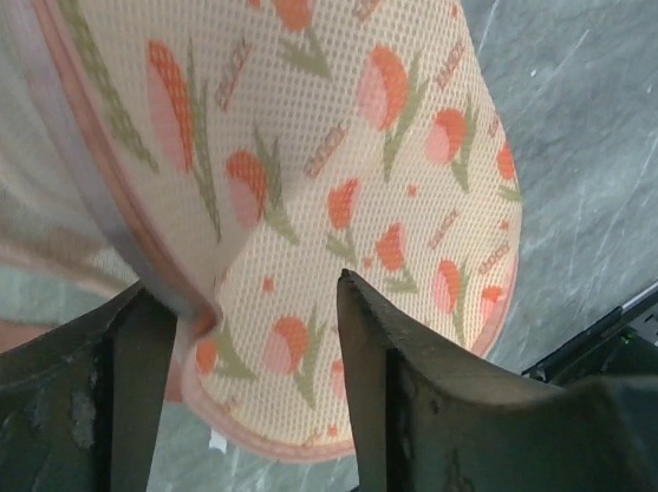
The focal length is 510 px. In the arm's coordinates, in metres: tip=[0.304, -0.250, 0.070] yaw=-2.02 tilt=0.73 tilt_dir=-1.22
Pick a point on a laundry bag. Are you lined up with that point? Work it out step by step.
Laundry bag: pixel (180, 111)
Where the gripper would land, going straight down: (231, 256)
Gap right in the picture: about -0.015 m
Gap up in the picture: about 0.047 m
Picture right, in the arm's axes = (cos(yaw), sin(yaw)) = (cos(-2.02), sin(-2.02)) = (-0.434, -0.901)
Picture up, in the arm's axes = (-sin(yaw), cos(yaw)) = (0.901, -0.434)
Move = gap right * picture right + gap up * picture up = -0.015 * (-0.434, -0.901) + 0.047 * (0.901, -0.434) = (0.049, -0.007) m
New position = tip + move = (0.304, -0.250) + (0.049, -0.007) = (0.353, -0.257) m
Length of the move = sqrt(0.049^2 + (-0.007)^2) = 0.049 m
Lined up (within 0.02 m)? 0.049 >= 0.02, so no
